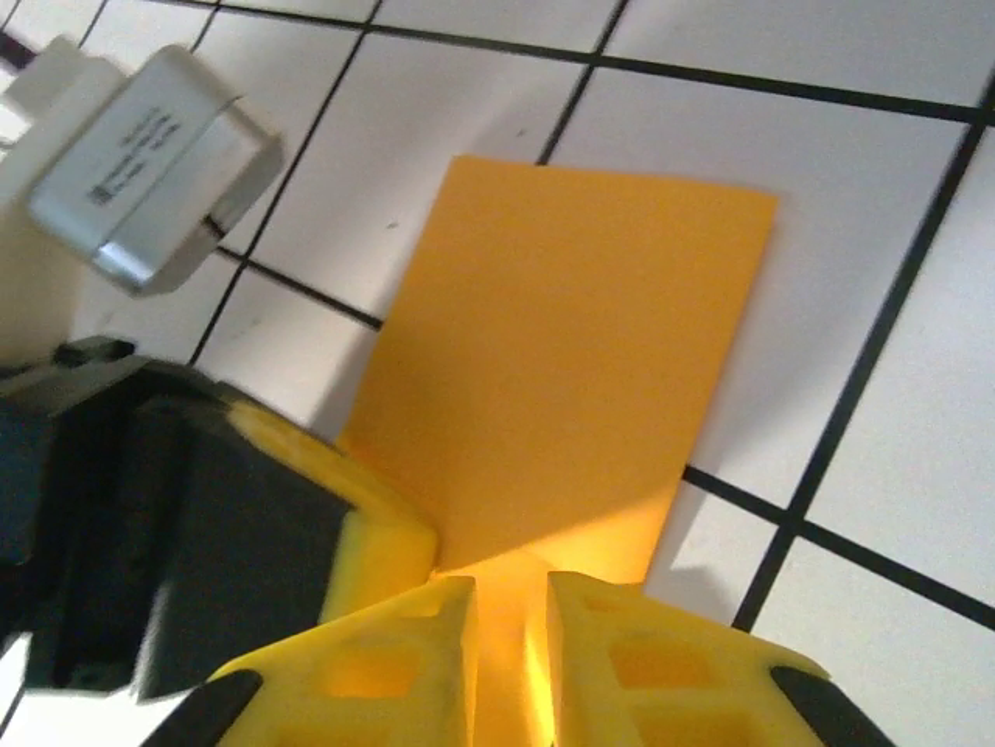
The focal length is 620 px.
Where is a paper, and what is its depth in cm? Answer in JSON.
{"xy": [576, 344], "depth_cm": 16.4}
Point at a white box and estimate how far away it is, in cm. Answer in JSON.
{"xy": [148, 173], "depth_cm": 11.0}
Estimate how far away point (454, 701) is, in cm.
6.2
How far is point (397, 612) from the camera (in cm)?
7.6
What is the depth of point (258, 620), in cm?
12.8
